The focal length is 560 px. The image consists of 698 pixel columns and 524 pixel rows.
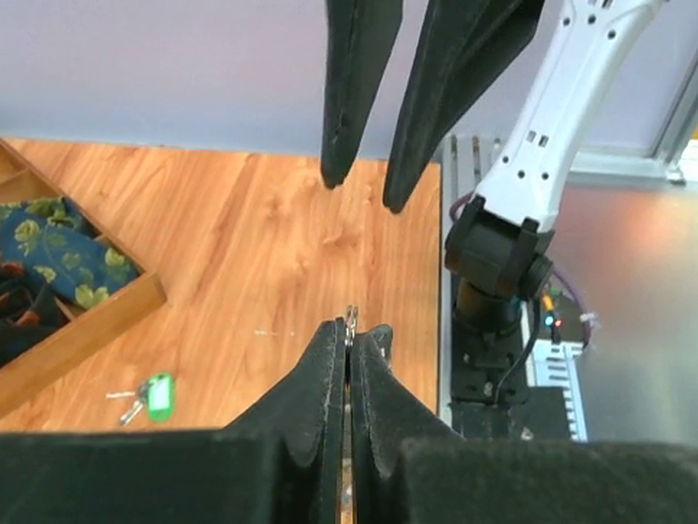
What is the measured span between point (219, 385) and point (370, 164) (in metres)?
0.365

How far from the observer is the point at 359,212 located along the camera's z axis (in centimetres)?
69.0

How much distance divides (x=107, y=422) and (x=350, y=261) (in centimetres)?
29.6

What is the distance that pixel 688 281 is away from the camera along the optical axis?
0.613m

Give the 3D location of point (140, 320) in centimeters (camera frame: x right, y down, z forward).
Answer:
(-21.6, 6.0, 58.0)

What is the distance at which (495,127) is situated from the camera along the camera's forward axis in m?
0.782

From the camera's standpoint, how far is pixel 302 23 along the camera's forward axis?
0.694 meters

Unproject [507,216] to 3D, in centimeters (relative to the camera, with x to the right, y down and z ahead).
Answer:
(12.8, -3.7, 45.5)

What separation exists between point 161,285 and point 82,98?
395 millimetres

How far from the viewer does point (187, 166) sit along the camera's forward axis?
0.755 meters

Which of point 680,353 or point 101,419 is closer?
point 101,419

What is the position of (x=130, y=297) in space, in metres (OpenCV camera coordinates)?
(-0.217, 0.035, 0.556)

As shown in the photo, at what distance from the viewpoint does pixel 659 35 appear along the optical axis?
650 millimetres

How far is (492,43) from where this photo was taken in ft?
0.550

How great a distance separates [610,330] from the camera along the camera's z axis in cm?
56.9

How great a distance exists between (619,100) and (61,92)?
2.506 ft

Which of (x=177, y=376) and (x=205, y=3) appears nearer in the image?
(x=177, y=376)

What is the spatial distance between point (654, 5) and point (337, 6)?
0.352 m

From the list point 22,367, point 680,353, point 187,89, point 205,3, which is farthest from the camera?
point 187,89

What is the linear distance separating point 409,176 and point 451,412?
1.322ft

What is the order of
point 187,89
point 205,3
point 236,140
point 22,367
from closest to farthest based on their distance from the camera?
1. point 22,367
2. point 205,3
3. point 187,89
4. point 236,140

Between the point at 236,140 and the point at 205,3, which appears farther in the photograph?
the point at 236,140

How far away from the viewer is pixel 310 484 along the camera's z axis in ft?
0.150
